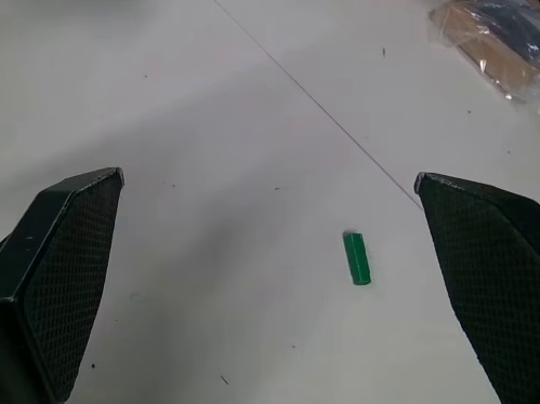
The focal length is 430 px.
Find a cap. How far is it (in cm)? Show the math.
Location: (356, 257)
Endpoints: (351, 231), (363, 286)
Apparent size = √((363 − 351)² + (286 − 231)²) = 56 px
Real size ≈ 3.7 cm
Depth = focal length × real size ÷ apparent size = 430 × 3.7 ÷ 56 = 28.4 cm
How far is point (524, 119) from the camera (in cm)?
46.6
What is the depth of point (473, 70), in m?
0.483
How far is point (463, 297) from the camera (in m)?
0.084
